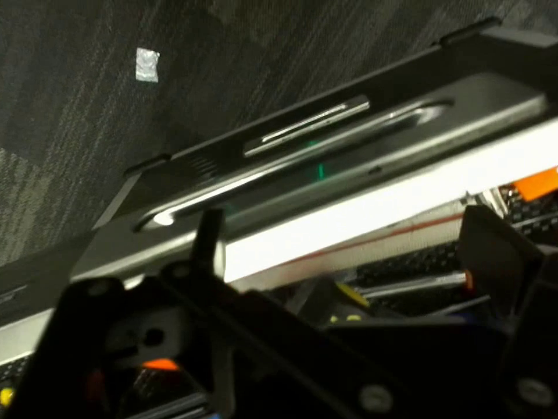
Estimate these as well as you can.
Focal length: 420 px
- Along the optical axis, what's the offset from the surface at (549, 93) to the surface at (207, 71)?
A: 84.0 centimetres
B: 166.3 centimetres
- A
- Along the optical axis, what's the offset from the surface at (248, 157) to the surface at (31, 137)?
A: 38.2 centimetres
B: 20.1 centimetres
C: 10.6 centimetres
D: 72.7 centimetres
- A
- Along the optical axis, what's the offset from the surface at (147, 170) to the surface at (148, 114)?
A: 8.0 centimetres
B: 16.7 centimetres
- B
- From this vantage point, how far off is the surface at (361, 114)?
A: 65.6 centimetres
B: 26.5 centimetres
C: 41.7 centimetres
D: 103.1 centimetres
- A
